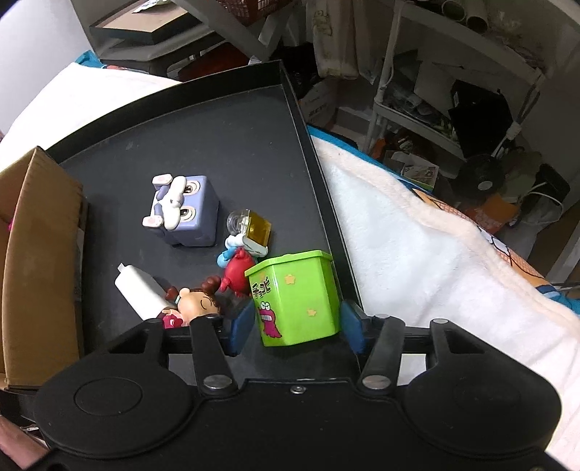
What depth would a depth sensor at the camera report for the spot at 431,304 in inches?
6.8
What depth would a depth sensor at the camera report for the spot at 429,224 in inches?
7.6
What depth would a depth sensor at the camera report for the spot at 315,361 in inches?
6.7
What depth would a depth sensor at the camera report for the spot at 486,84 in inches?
16.8
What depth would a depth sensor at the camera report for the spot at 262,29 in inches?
19.7
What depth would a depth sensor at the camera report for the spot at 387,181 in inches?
8.1
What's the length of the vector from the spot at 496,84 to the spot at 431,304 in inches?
22.5
